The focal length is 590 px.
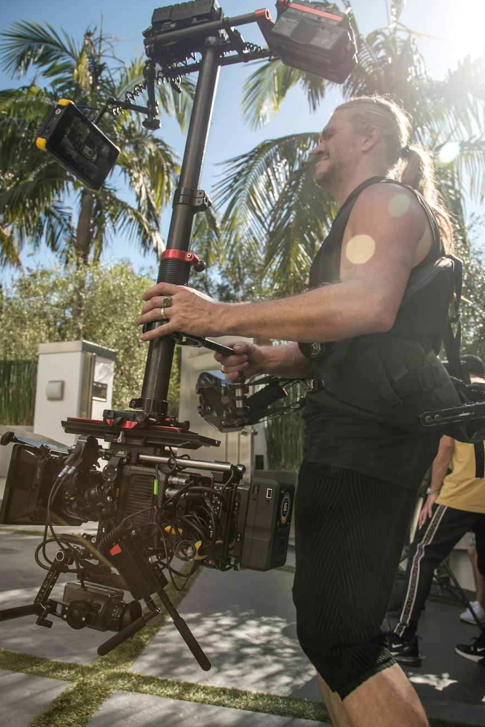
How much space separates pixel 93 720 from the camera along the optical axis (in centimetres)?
218

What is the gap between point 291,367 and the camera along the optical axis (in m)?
2.08

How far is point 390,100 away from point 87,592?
1911 mm

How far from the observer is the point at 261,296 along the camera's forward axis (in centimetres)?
1765

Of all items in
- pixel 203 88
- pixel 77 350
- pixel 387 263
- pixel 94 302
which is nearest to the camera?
pixel 387 263

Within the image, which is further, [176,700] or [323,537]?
[176,700]

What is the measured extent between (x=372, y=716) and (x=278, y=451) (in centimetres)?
729

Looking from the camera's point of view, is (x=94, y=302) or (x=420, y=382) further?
(x=94, y=302)

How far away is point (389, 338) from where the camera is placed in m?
1.57

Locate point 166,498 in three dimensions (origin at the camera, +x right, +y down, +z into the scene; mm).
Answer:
(-195, 347, 1504)

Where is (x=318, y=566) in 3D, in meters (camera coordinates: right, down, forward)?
(0.19, 0.50, 1.45)

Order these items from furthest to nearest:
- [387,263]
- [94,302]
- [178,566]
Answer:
1. [94,302]
2. [178,566]
3. [387,263]

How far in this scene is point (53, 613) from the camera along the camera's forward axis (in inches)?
63.2

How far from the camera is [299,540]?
1553 mm

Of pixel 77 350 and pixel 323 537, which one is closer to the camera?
pixel 323 537

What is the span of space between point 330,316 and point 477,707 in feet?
7.92

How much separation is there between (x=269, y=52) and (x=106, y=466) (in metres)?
1.53

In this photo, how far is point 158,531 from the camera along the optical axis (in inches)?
58.1

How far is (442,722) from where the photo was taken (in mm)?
2520

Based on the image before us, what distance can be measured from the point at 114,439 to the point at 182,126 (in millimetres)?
13156

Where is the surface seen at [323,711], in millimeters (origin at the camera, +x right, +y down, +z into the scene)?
(342, 1463, 2452)

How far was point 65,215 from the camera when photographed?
1593cm

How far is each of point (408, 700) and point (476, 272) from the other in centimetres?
1327
